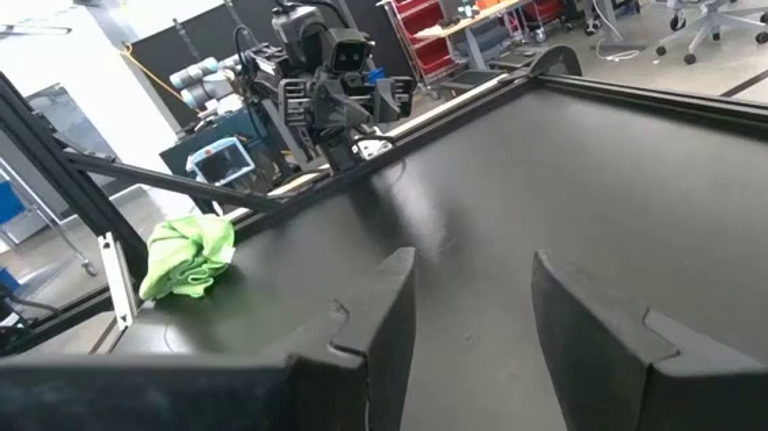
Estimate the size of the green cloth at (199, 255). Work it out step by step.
True size: about 11.2 cm
Opposite edges: (148, 259), (231, 254)
Size in pixels = sqrt((231 - 148)^2 + (259 - 254)^2) = 83 px
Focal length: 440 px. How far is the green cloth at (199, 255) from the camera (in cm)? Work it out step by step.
Depth = focal length * true size / size in pixels = 440 * 11.2 / 83 = 59.4 cm
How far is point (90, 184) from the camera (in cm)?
63.4
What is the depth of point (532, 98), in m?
0.78
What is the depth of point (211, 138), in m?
2.37
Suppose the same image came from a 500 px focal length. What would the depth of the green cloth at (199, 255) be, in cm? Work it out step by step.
Depth = focal length * true size / size in pixels = 500 * 11.2 / 83 = 67.5 cm
